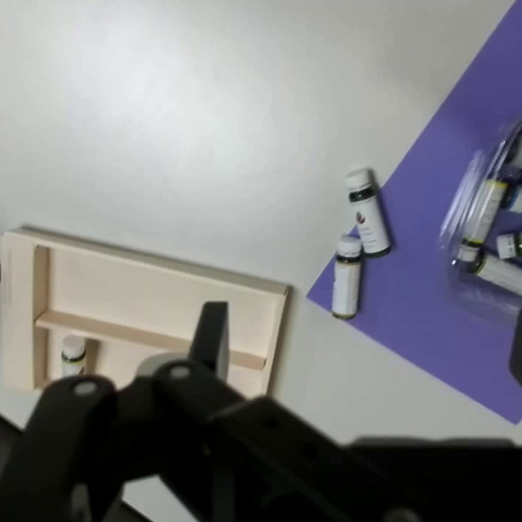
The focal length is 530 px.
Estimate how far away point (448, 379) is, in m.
0.54
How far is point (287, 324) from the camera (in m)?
0.55
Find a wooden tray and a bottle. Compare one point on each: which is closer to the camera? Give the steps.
Wooden tray: pixel (109, 294), depth ≈ 55.7 cm
Bottle: pixel (370, 222), depth ≈ 47.2 cm
Depths: 47.2 < 55.7
Answer: bottle
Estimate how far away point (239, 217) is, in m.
0.51
